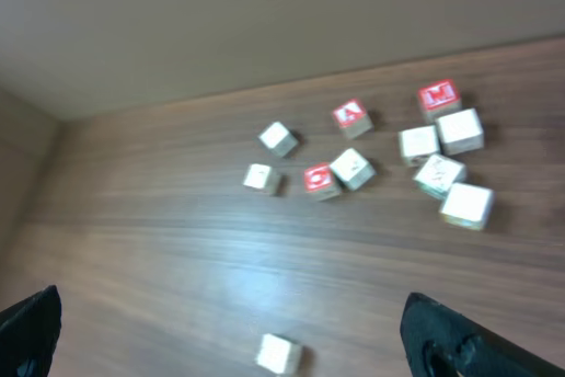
**How far must I push the gripper forward so the fingertips line up with the P-faced cube at <323, 189>? Answer in a sentence.**
The approach depth from the fingertips to the P-faced cube at <323, 189> is about 0.294 metres.

**Which way to the pale block at <352, 168> from the tool tip, left or right? Answer in a sentence.**
Compared with the jaws, the pale block at <352, 168> is off to the right.

**Is the P-faced cube at <323, 189> further left than the gripper is?**
nope

**How far do the arm's fingertips sit from the pale cube at <459, 125>? Answer in a sentence.**
The distance from the fingertips to the pale cube at <459, 125> is 0.341 metres.

**By how much should the gripper move forward to bring its tips level with the pale block at <352, 168>? Answer in a sentence.**
The pale block at <352, 168> lies ahead of the gripper tips, along the gripper axis, by 0.290 metres.

